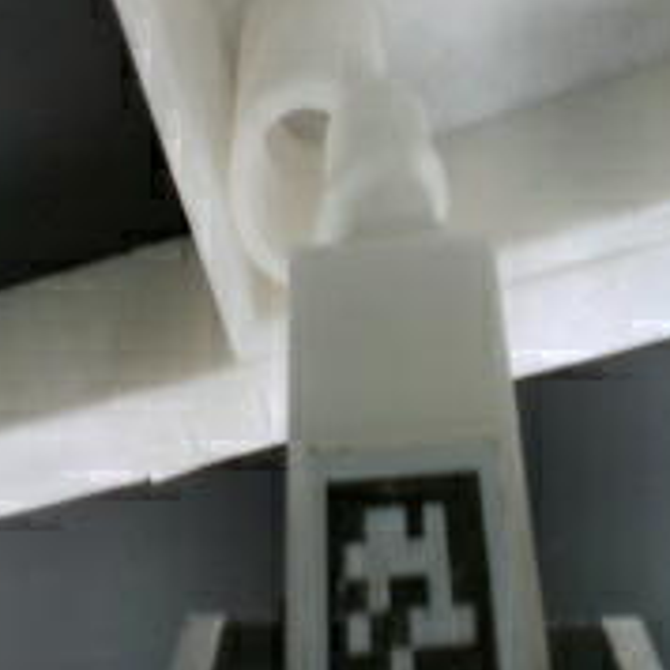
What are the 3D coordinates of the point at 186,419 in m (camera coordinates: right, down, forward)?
(-0.038, 0.012, 0.153)

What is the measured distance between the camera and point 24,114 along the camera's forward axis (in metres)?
0.146

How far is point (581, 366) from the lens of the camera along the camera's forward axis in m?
0.191

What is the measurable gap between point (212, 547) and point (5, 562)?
0.077 meters

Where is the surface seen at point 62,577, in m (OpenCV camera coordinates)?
(-0.108, 0.054, 0.242)

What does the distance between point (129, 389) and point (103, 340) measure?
1.3 cm

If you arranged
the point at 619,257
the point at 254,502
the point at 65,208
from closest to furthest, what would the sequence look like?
the point at 619,257 < the point at 65,208 < the point at 254,502

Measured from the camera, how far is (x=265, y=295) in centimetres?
14.1

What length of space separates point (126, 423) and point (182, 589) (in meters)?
0.113

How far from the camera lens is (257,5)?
13.0 centimetres

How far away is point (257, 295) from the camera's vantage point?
0.141m

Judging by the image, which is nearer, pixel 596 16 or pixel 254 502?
pixel 596 16

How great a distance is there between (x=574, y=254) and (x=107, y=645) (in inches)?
8.80

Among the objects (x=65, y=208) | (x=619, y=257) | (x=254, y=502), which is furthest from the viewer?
(x=254, y=502)

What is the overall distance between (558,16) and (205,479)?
5.83 inches

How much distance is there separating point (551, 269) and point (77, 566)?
0.631ft

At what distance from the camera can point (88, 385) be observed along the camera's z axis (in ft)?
0.505

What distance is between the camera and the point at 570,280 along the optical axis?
0.458ft

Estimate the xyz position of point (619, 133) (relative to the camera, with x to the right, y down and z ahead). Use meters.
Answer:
(0.069, -0.028, 0.142)

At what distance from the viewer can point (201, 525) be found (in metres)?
0.234

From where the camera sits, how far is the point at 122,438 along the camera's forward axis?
155mm

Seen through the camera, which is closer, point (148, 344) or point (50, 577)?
point (148, 344)

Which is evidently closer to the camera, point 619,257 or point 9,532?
point 619,257
